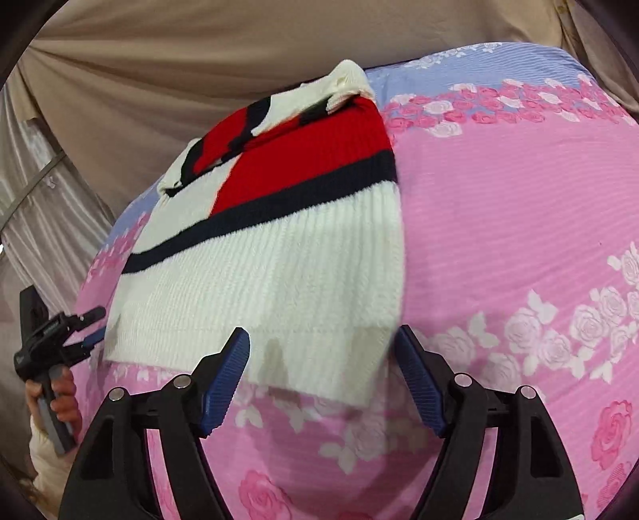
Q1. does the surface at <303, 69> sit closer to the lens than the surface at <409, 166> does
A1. No.

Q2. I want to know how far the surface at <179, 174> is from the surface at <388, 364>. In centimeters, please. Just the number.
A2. 50.5

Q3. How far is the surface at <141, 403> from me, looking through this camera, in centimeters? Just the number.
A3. 6.3

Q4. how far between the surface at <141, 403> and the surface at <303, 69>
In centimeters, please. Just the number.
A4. 56.2

